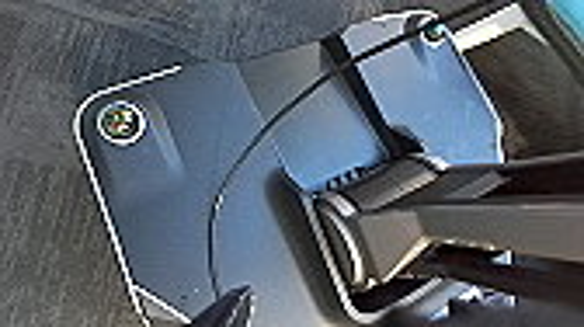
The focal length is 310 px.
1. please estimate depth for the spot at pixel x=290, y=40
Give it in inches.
31.4 inches.
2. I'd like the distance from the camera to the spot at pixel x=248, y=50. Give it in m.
It's about 0.762 metres away.
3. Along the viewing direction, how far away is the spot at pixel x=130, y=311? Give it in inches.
Depth: 25.0 inches.
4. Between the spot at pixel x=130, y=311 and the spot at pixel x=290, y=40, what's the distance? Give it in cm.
Best guess: 72.4 centimetres.
